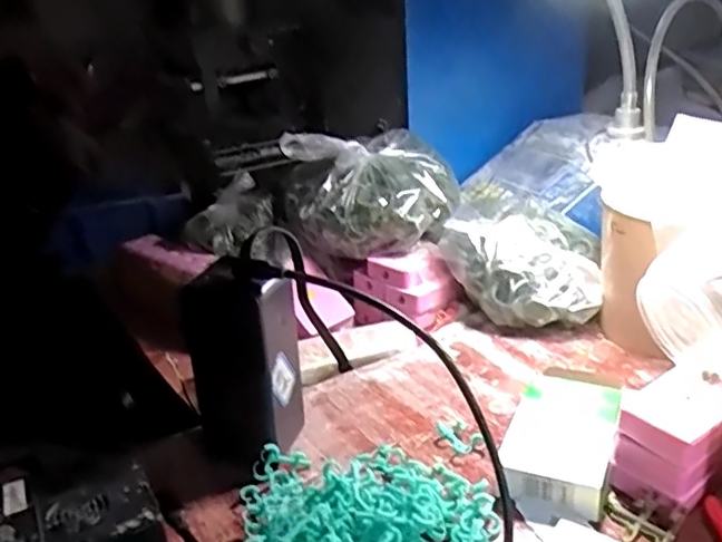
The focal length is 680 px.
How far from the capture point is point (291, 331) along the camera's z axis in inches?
16.91

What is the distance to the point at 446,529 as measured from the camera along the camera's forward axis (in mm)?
361

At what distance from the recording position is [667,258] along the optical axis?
443mm

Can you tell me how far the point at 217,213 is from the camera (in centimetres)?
68.3

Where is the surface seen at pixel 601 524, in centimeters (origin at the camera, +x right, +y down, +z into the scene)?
(13.7, 14.5, 38.8)

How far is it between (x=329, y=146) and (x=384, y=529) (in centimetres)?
36.6

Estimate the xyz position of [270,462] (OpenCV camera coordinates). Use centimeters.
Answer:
(-5.6, 11.9, 42.2)

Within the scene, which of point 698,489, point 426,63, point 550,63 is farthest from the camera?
point 550,63

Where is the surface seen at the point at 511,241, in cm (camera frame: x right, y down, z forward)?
(12.7, -2.5, 57.0)

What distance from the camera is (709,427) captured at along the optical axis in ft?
1.228

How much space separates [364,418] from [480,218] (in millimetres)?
205

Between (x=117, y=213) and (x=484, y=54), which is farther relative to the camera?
(x=117, y=213)

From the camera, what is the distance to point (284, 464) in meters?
0.436

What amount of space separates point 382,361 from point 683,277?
231mm

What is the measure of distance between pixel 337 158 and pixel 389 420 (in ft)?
0.832

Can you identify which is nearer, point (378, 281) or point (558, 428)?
point (558, 428)

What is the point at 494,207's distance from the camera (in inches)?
23.16

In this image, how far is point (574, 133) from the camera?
2.362ft

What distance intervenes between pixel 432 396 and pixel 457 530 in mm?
148

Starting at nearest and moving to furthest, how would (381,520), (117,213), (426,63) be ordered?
(381,520) < (426,63) < (117,213)

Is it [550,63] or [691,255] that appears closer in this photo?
[691,255]

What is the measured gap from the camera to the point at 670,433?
374mm

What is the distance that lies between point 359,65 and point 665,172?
463 millimetres
